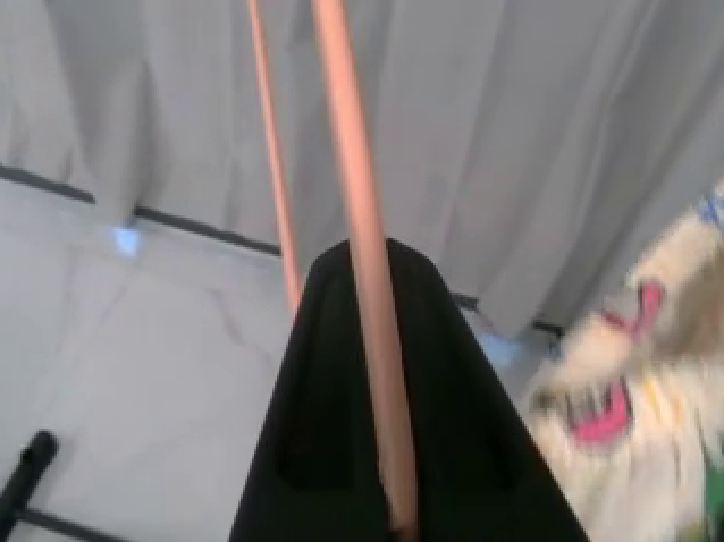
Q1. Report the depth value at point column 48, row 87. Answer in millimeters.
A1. 1311 millimeters

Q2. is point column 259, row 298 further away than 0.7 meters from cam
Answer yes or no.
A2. Yes

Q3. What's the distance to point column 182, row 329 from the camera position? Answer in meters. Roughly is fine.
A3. 1.33 meters

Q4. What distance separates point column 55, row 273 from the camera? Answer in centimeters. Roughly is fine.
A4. 137 centimeters

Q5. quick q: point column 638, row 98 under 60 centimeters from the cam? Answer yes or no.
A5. No

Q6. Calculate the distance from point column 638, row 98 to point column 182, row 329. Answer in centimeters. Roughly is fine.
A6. 84 centimeters

